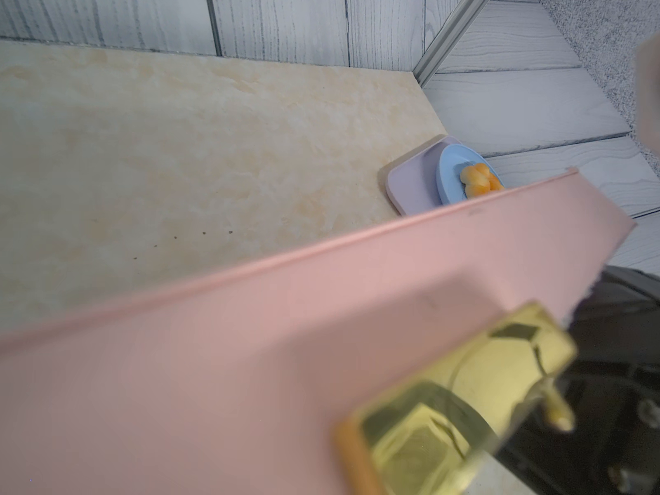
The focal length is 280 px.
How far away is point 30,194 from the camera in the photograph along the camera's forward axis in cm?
21.8

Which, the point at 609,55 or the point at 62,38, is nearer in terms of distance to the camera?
the point at 62,38

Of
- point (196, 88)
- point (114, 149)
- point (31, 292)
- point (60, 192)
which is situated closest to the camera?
point (31, 292)

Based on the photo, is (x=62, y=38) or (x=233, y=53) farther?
(x=233, y=53)

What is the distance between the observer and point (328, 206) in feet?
1.133

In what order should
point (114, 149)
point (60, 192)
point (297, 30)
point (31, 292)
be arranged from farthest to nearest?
1. point (297, 30)
2. point (114, 149)
3. point (60, 192)
4. point (31, 292)

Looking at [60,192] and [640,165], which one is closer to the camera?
[60,192]

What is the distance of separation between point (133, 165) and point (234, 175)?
0.084 meters

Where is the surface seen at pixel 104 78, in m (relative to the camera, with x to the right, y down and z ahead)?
(-0.208, -0.147, 0.282)

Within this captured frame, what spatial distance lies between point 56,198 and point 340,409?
27.6 cm

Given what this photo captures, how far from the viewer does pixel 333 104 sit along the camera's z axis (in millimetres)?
427

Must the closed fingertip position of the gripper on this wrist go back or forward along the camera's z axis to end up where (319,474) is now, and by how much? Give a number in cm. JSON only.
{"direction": "back", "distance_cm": 5.2}

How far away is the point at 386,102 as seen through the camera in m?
0.496

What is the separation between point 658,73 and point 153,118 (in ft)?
1.128

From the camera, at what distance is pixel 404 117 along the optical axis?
50.6 cm

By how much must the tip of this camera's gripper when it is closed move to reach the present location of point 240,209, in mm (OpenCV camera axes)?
(-97, -89, 197)

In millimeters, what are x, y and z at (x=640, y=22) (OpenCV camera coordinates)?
(456, -310, 386)

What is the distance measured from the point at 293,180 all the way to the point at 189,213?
0.120 meters

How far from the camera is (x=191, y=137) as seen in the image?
0.297 m

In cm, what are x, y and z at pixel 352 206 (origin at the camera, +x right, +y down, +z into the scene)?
(3.2, -4.9, 36.4)

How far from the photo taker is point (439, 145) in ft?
1.692

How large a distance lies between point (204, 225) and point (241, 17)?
236mm

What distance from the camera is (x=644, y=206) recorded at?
1.398ft

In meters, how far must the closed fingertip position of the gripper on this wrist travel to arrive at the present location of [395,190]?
0.357

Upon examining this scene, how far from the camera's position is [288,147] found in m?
0.353

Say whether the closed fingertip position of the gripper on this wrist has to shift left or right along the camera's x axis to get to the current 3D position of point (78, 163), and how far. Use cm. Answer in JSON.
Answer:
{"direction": "left", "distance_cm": 20.6}

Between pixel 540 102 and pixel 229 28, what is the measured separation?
20.58 inches
